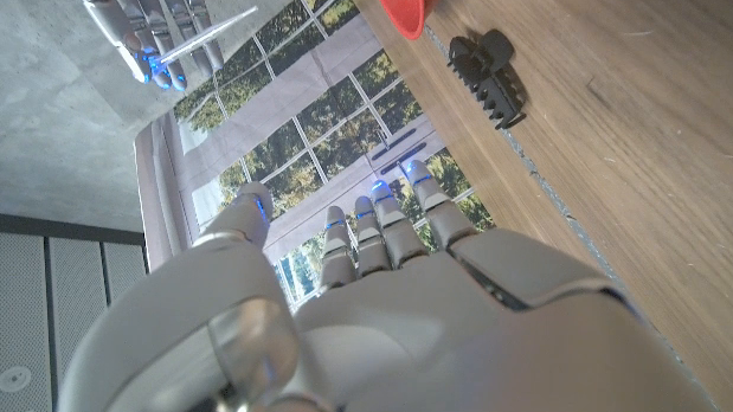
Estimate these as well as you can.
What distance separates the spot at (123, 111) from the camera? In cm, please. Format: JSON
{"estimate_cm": 93.4}
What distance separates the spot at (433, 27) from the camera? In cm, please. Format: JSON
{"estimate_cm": 37.8}
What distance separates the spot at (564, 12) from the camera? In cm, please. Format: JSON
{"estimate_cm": 18.4}
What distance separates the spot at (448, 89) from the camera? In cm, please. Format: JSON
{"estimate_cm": 43.8}
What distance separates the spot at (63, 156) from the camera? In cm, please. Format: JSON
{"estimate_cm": 96.1}
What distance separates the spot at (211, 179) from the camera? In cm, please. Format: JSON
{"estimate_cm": 80.3}
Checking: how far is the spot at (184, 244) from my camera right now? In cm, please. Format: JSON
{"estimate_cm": 76.1}
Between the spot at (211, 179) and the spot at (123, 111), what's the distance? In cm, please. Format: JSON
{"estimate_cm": 46.7}
